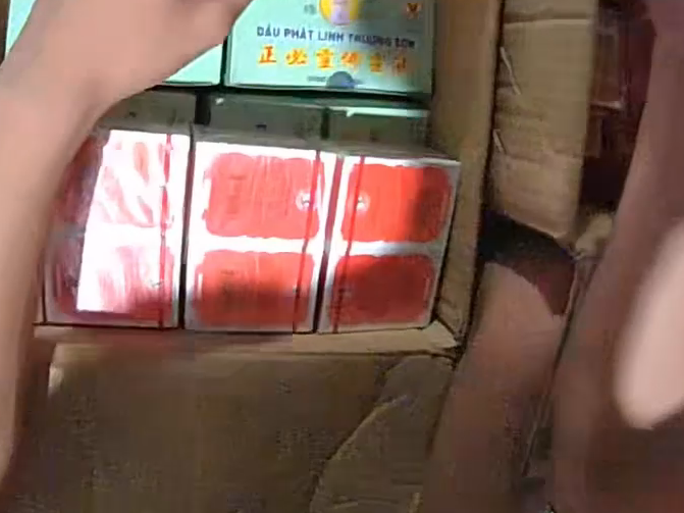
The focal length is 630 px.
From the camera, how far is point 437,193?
1.246 feet

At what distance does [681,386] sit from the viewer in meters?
0.275

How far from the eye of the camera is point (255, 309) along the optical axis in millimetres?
367

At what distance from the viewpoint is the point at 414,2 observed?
0.393 meters

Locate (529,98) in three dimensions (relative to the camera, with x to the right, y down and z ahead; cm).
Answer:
(10.1, -8.4, 32.0)

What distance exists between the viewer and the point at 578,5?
283mm

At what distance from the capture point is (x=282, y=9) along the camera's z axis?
368 mm

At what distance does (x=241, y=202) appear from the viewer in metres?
0.342

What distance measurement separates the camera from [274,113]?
38.1 centimetres

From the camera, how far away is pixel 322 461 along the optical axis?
39.3 centimetres
